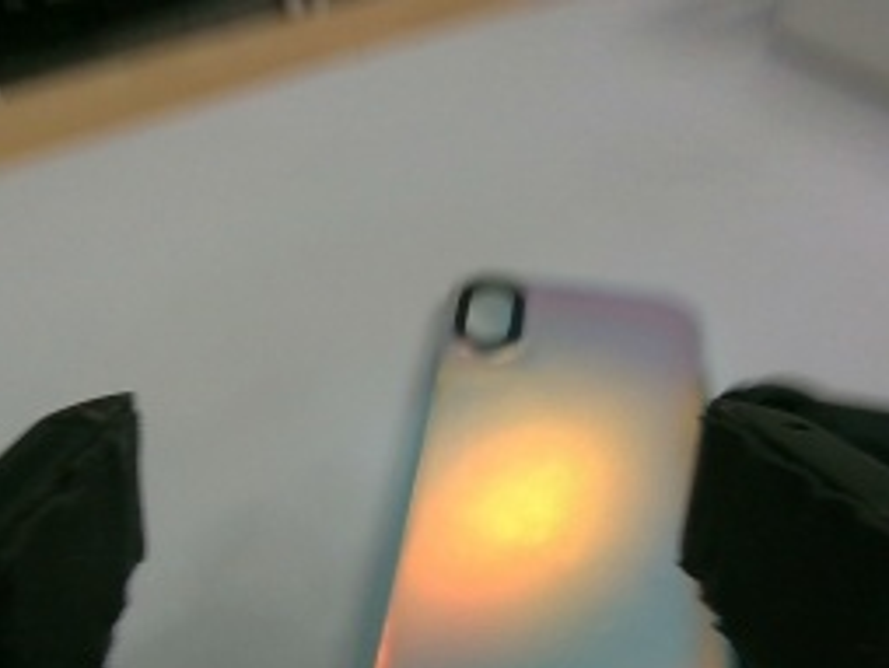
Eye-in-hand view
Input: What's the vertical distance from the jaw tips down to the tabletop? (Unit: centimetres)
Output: 7.2
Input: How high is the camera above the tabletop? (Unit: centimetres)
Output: 16.5
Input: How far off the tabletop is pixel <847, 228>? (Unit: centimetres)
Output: 0.0
